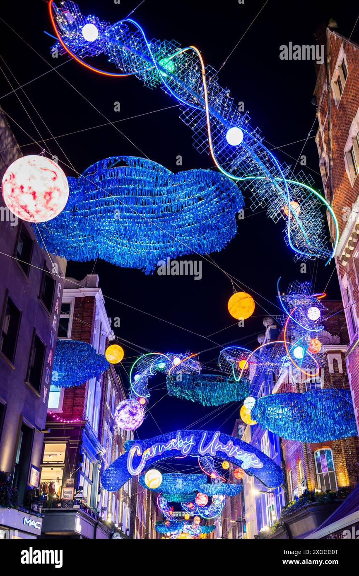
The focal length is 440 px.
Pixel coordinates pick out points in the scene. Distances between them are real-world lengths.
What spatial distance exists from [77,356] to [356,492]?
10873mm

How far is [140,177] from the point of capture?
8055mm

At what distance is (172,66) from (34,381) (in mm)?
12008

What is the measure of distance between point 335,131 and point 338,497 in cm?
1436

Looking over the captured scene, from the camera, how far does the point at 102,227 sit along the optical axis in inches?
338

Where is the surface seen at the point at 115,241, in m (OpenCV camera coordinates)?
(-1.32, -0.96, 8.98)

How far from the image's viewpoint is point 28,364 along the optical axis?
14.2 metres

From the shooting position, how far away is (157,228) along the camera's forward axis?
28.0 ft

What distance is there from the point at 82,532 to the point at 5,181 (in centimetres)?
1997

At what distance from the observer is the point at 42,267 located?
16.0 metres

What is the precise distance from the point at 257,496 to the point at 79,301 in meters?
22.6

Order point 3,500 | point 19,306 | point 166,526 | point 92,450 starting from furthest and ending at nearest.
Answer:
point 166,526 → point 92,450 → point 19,306 → point 3,500

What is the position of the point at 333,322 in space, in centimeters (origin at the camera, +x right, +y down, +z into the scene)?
(770, 173, 2195)

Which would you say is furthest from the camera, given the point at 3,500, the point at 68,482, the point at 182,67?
the point at 68,482

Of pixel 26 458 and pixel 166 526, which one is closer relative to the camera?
pixel 26 458

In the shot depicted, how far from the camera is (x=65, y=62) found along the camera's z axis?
8.77 metres

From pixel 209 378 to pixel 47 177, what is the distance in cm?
1180

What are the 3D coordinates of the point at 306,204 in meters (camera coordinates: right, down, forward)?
(2.50, -1.63, 8.59)

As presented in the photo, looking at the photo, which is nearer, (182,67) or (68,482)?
(182,67)

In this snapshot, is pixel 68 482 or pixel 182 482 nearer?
pixel 68 482

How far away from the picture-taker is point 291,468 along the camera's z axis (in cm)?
2481
